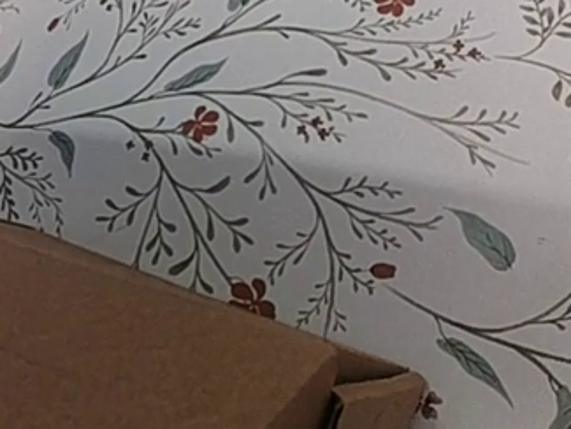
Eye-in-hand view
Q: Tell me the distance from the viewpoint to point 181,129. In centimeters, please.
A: It's roughly 23.6 centimeters from the lens.
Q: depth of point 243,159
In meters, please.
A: Close to 0.222 meters.
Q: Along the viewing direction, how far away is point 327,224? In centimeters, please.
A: It's about 20.5 centimeters away.
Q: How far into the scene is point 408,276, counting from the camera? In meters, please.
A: It's about 0.191 meters away.
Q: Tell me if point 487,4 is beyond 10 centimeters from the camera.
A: Yes
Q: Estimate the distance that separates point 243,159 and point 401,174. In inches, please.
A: It comes to 2.4 inches.
